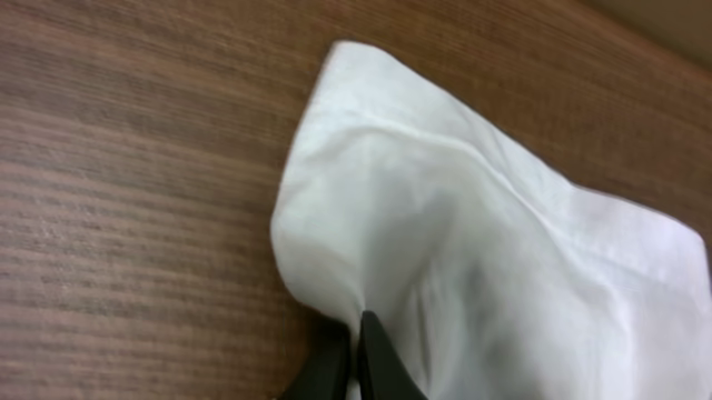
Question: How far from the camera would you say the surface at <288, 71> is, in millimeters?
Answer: ~112 mm

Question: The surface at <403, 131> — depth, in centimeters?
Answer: ~11.3 cm

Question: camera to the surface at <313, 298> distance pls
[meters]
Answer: ~0.099 m

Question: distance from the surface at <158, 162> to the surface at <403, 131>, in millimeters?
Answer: ~71 mm

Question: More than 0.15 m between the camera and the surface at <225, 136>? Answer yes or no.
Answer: No

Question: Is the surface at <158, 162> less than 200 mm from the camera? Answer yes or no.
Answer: Yes

